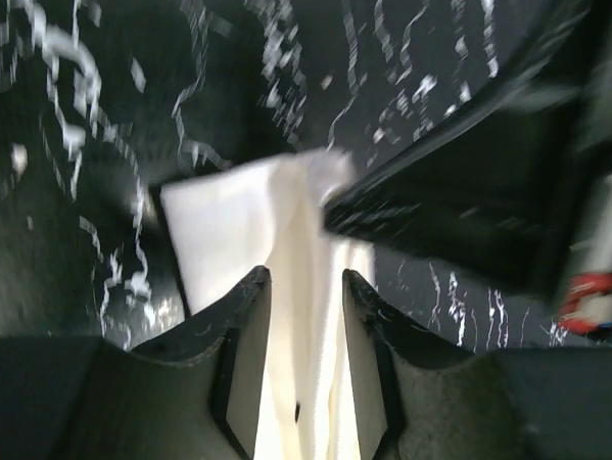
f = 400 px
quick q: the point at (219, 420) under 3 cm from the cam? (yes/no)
no

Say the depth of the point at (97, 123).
17.2 cm

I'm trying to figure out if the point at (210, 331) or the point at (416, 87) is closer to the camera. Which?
the point at (210, 331)

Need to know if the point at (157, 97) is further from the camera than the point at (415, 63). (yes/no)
no

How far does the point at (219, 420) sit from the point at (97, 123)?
14.9 cm

